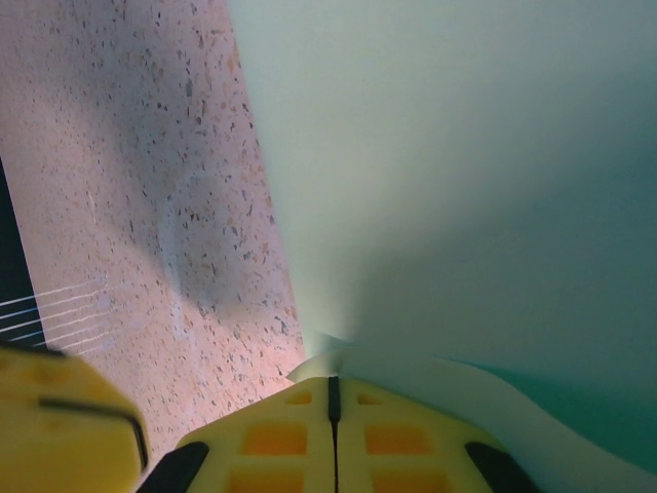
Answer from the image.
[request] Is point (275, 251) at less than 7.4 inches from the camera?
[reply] yes
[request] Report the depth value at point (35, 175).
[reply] 32.0 centimetres
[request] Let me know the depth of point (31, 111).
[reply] 27.6 centimetres
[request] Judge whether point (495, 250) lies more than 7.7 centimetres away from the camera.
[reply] no
